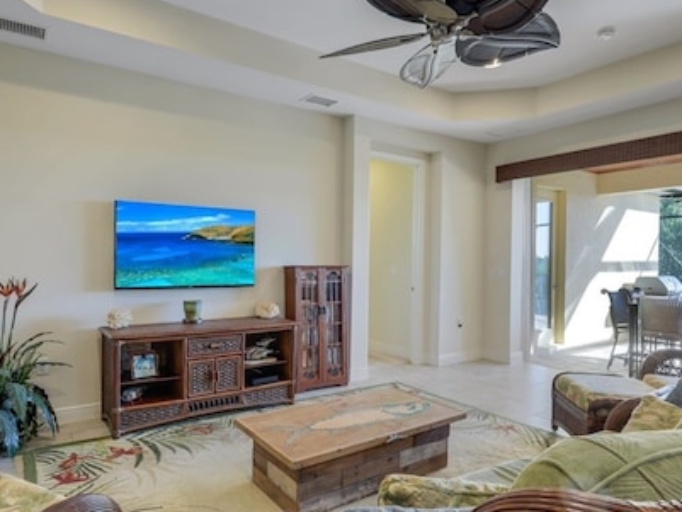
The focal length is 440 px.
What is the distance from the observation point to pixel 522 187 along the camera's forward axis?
18.8 ft

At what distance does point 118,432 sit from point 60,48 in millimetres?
2755

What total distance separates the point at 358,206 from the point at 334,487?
9.76 feet

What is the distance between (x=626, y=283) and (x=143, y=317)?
7562 mm

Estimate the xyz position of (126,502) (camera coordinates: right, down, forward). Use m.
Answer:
(-1.11, 1.27, 2.17)

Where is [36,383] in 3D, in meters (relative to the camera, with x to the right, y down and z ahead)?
(-2.23, 0.93, 3.05)

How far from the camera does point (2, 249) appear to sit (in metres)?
2.95

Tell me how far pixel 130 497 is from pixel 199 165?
8.58 ft

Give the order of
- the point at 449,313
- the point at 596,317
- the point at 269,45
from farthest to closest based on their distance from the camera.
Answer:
the point at 596,317
the point at 449,313
the point at 269,45

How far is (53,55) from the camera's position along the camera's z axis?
3156 millimetres

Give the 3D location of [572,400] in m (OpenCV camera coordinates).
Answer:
(1.38, 0.88, 2.77)

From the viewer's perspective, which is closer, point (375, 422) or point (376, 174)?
point (375, 422)

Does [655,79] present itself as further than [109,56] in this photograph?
Yes

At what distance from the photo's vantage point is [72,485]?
7.49 ft

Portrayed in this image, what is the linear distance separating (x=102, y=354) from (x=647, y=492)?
11.4 feet

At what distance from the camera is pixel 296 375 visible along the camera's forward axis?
398 cm

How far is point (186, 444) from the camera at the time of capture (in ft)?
9.45

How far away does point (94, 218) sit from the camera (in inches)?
130

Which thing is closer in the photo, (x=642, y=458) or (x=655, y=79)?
(x=642, y=458)

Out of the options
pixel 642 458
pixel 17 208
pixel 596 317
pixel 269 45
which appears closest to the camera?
pixel 642 458

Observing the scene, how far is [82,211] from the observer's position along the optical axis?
3.27 meters

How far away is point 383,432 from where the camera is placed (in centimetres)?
225

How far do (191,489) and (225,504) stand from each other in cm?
26
